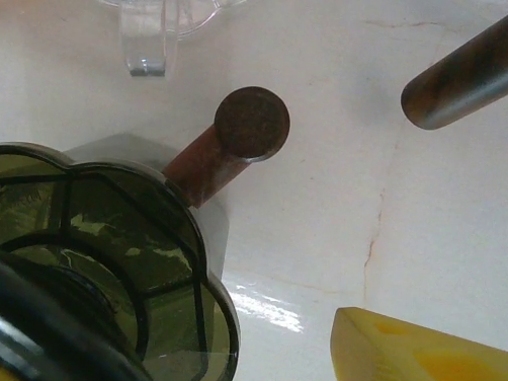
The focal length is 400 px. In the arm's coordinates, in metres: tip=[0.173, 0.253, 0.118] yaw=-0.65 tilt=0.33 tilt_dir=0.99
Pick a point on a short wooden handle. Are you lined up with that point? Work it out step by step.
Short wooden handle: pixel (234, 138)
Spot straight below the gripper: (213, 308)
Gap right in the image ~ 0.005 m
Gap up in the image ~ 0.044 m
Image right, in the arm's axes = (cos(yaw), sin(yaw)) = (cos(-0.65), sin(-0.65)) = (0.796, -0.605)
Image up, in the arm's axes = (-sin(yaw), cos(yaw)) = (0.605, 0.796)
Move = gap right * image right + gap up * image up = 0.005 * (0.796, -0.605) + 0.044 * (0.605, 0.796) = (0.031, 0.032) m
New position = tip + move = (0.173, 0.253) + (0.031, 0.032) = (0.204, 0.285) m
Length of the move = sqrt(0.031**2 + 0.032**2) = 0.045 m
Lined up (within 0.02 m)? 0.045 >= 0.02, so no
